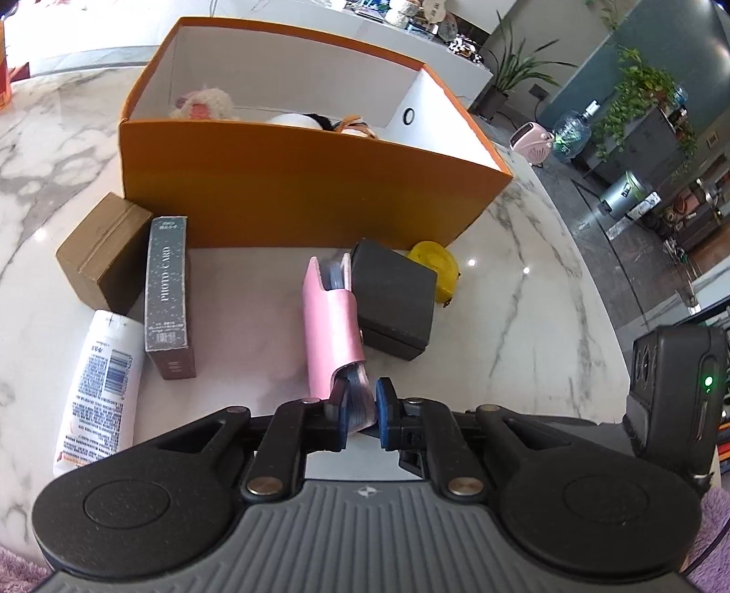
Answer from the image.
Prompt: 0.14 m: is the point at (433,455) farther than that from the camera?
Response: nope

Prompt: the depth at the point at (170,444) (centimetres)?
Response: The depth is 7.1 cm.

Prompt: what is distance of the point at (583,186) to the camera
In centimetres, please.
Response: The point at (583,186) sits about 216.1 cm away.

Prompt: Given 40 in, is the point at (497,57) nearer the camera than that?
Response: nope

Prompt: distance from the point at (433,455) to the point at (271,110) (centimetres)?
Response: Approximately 41.2 cm.

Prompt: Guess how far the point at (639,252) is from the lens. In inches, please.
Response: 86.6 in from the camera.

